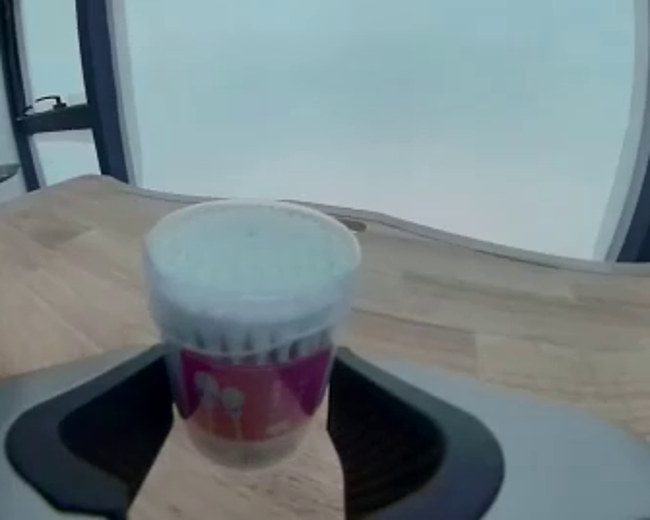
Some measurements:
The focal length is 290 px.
(1) Distance of the spot at pixel (423, 262) relative to the spot at pixel (435, 295)? I need it in centimeters. Just the number.
Solution: 5.9
(2) How far off is the spot at pixel (517, 123) from whoever took this picture? I need it in centimeters. Just the number.
Solution: 61.1
(3) what depth is the spot at pixel (423, 262) at
I need it in centimeters. Just the number.
Solution: 35.5
(4) Would you say the spot at pixel (249, 416) lies more than 10cm from where the camera is?
Solution: No.
(5) Length of the straight line joining the spot at pixel (249, 416) and the spot at pixel (18, 99)? I need it in centimeters. Just the number.
Solution: 198.8
(6) What depth would a depth sensor at the camera report for the spot at pixel (18, 99)? I need it in centimeters. Just the number.
Solution: 87.0
(7) Find the depth of the spot at pixel (404, 57). I need it in centimeters. Just the number.
Solution: 59.1
